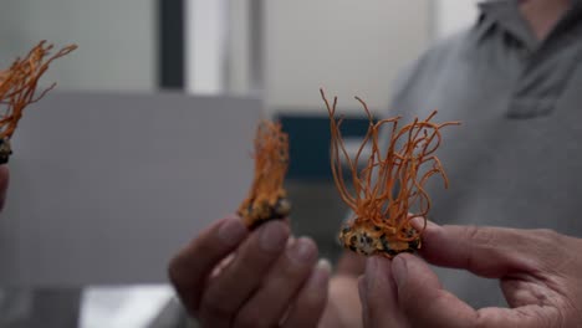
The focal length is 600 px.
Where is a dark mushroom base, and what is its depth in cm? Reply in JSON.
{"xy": [376, 240], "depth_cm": 26.5}
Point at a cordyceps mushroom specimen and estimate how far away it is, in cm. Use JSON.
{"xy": [387, 182], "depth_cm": 27.8}
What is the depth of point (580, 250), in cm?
24.0
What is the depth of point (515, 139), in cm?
33.4
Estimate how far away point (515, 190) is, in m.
0.327
